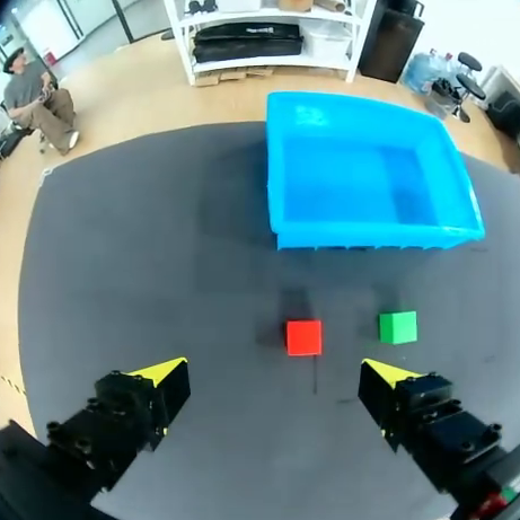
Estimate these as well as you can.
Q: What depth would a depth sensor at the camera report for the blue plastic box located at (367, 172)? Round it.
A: About 10 in from the camera.
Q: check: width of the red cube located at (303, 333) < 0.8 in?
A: No
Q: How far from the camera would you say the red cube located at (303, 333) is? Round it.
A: Close to 8 in.
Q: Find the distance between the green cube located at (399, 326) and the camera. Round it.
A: Close to 8 in.
